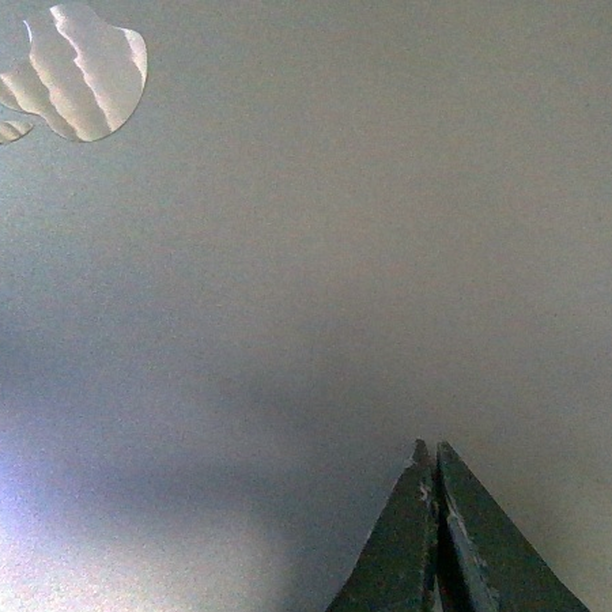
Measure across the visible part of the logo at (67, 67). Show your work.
True span ≈ 2.3 cm
Edge pixels: (30, 47), (136, 105)
Apparent span = √((136 - 30)² + (105 - 47)²) = 121 px
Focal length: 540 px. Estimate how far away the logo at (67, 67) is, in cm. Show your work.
Distance from the camera = focal length · true span / apparent span = 540 · 2.3 / 121 = 10.3 cm
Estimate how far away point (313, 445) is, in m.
0.10
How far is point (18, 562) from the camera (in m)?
0.09
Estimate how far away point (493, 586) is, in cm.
6.6
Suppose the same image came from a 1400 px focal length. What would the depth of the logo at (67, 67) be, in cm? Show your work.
Distance from the camera = focal length · true span / apparent span = 1400 · 2.3 / 121 = 26.6 cm
